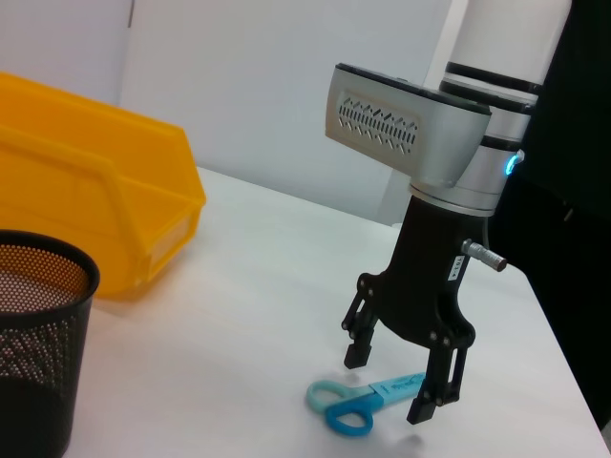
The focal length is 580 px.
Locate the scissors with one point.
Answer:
(361, 406)

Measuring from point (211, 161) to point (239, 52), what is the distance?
156 mm

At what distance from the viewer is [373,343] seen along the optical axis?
0.50 metres

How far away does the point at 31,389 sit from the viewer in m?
0.27

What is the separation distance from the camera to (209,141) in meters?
0.82

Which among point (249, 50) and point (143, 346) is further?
point (249, 50)

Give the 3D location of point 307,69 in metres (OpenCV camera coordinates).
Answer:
(0.011, -0.215, 0.770)

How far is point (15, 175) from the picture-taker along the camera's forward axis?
16.32 inches

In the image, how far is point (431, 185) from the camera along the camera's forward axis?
0.31 m

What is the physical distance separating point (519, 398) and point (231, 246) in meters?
0.30

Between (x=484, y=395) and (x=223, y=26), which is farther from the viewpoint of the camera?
(x=223, y=26)

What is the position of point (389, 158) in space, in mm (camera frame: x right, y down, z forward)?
(50, -40, 322)

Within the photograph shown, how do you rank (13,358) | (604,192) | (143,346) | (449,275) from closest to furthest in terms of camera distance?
(13,358) → (449,275) → (143,346) → (604,192)

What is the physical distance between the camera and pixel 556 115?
97.3 centimetres

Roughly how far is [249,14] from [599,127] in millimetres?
566

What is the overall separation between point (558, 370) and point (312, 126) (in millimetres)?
434

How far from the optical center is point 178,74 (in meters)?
0.79

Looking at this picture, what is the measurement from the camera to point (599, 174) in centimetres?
91.8
